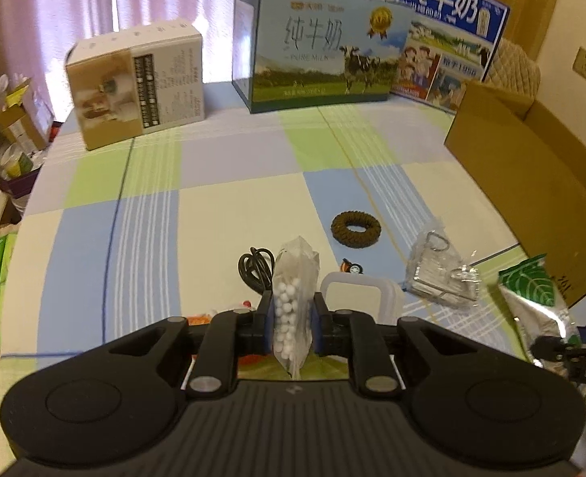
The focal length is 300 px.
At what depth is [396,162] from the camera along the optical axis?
0.40 m

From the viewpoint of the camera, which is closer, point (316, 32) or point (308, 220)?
point (308, 220)

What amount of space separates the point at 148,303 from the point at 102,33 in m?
1.27

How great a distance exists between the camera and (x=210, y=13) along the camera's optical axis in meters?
0.98

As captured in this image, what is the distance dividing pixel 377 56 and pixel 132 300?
49.2cm

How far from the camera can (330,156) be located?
1.257ft

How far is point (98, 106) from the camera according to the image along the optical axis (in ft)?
0.97

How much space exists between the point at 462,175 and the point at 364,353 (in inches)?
16.77

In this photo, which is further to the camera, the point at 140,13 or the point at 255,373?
the point at 140,13

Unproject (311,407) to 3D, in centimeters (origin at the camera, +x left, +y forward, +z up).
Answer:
(-0.4, 5.5, -3.5)

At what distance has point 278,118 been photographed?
1.397ft

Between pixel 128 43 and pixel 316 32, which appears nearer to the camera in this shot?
pixel 128 43

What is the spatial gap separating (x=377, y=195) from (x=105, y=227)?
31.0 centimetres

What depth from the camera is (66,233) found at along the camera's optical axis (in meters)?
0.26

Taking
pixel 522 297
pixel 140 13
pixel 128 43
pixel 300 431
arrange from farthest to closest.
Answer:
pixel 140 13 > pixel 128 43 > pixel 522 297 > pixel 300 431

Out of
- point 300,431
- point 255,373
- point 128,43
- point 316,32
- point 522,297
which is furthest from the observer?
point 316,32

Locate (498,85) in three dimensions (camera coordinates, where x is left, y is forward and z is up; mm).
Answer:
(-557, 593, 405)

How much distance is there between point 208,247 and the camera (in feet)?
0.90

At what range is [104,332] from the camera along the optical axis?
0.21m

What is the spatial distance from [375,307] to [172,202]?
231mm

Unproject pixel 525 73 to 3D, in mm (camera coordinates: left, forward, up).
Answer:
(-697, 589, 480)

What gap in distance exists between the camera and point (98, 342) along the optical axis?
0.20m

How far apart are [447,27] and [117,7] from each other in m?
1.19
